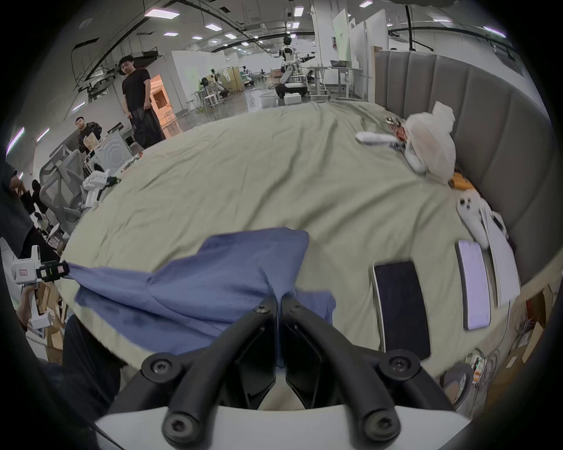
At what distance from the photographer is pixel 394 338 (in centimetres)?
13.7

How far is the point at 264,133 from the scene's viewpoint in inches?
21.14

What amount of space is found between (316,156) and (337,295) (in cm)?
32.7

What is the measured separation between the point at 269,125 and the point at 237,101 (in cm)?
473.2

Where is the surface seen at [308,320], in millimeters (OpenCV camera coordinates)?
(13, 46, 72)

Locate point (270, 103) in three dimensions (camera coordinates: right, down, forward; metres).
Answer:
(-0.248, -2.631, 2.988)

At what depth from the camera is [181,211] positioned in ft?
1.11

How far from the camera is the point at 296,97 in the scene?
2.58m

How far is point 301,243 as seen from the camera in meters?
0.23

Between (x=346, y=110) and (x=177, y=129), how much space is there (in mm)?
4671

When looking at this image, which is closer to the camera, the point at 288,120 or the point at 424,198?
the point at 424,198

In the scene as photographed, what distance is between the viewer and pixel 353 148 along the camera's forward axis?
393 millimetres

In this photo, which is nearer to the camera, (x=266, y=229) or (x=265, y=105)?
(x=266, y=229)

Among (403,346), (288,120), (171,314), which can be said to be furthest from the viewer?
(288,120)

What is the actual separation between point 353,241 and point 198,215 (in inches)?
11.61

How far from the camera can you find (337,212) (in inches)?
10.65

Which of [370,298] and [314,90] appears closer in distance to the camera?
[370,298]

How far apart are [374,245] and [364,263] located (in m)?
0.04

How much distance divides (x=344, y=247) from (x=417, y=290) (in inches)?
4.95

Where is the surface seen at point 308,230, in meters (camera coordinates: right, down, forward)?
(0.042, 0.008, 0.257)

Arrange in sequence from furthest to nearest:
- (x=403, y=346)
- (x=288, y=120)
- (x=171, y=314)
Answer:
(x=288, y=120) → (x=171, y=314) → (x=403, y=346)

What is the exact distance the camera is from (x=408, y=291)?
0.552ft

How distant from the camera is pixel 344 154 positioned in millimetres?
380
